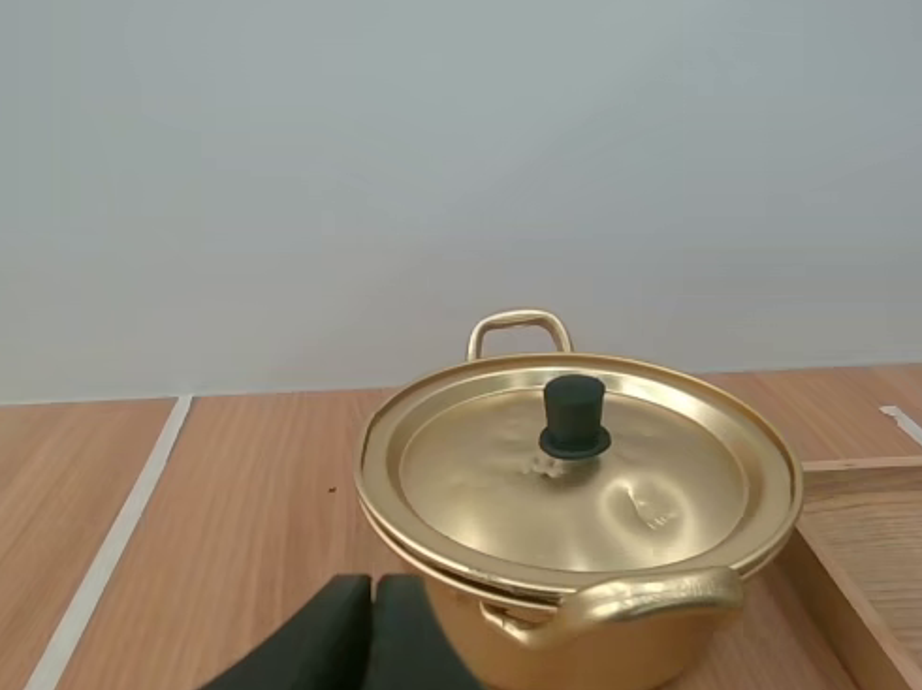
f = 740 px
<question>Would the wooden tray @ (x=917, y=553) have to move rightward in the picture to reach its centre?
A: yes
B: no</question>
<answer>B: no</answer>
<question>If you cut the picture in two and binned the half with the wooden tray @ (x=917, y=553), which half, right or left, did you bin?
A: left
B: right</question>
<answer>B: right</answer>
